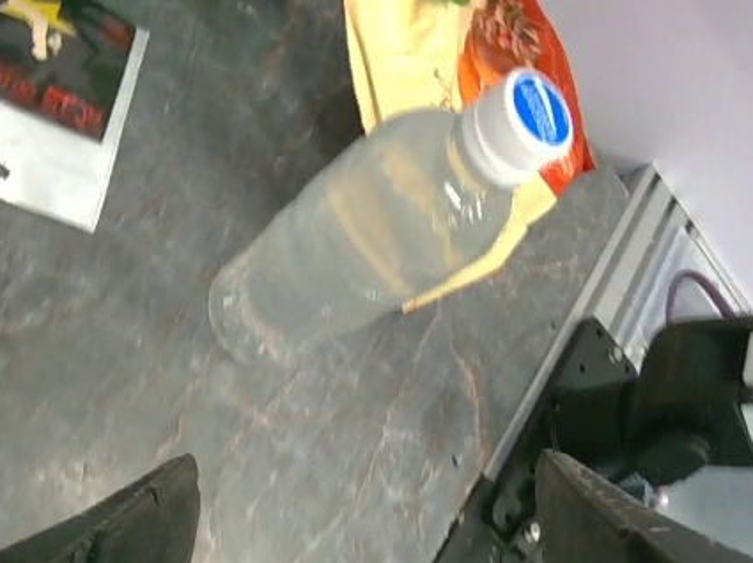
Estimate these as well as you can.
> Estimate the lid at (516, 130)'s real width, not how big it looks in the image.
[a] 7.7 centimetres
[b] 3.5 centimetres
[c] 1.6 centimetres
b
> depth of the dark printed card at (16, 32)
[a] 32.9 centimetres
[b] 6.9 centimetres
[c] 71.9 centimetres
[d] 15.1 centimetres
a
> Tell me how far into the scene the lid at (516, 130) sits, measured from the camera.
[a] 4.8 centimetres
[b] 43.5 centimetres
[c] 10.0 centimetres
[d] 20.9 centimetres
d
